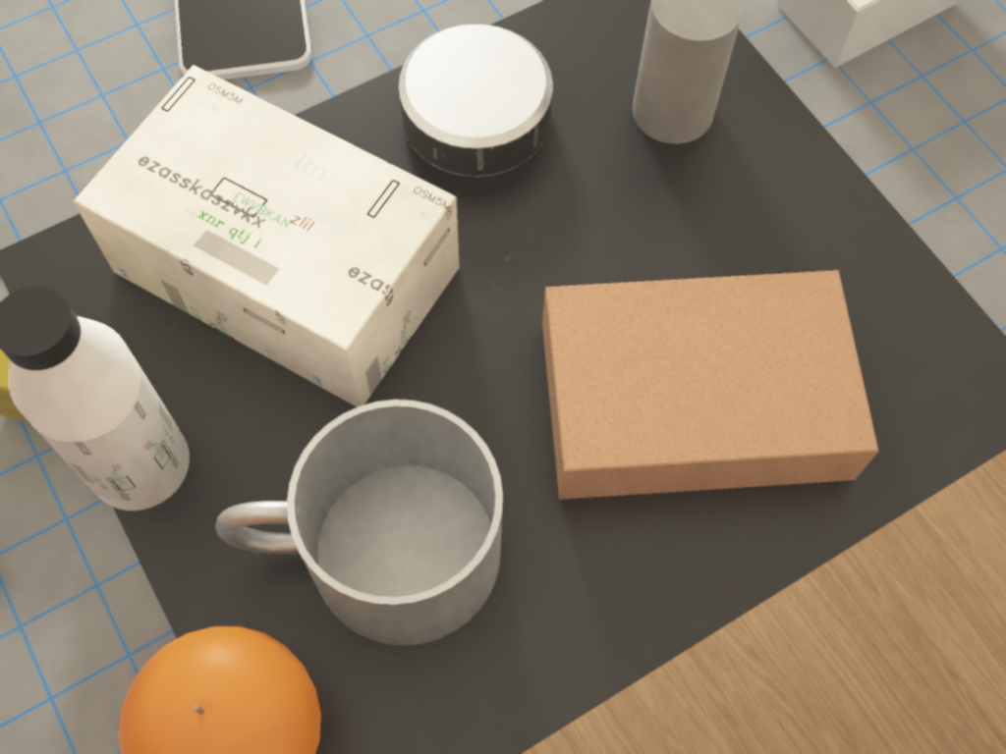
1. Can you tell me whether the bottle near (90, 401) or the cylinder near (684, 66) is closer to the camera?
It looks like the bottle is nearer.
2. Is the spot at (762, 612) less than 90 centimetres out from the lens?
no
3. The can near (475, 99) is how far from the camera? Give it in cm.
63.8 centimetres from the camera.
